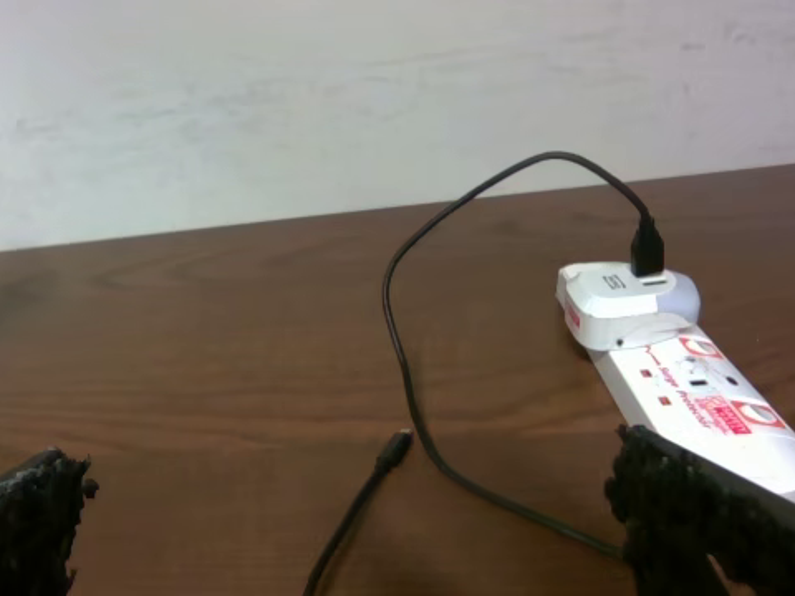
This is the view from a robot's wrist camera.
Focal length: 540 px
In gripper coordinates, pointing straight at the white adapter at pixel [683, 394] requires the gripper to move down.
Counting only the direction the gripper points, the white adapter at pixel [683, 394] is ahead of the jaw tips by 16.4 centimetres.
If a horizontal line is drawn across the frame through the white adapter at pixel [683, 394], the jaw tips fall below it.
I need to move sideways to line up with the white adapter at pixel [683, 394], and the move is 18.5 centimetres right.
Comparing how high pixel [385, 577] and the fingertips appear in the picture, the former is lower.
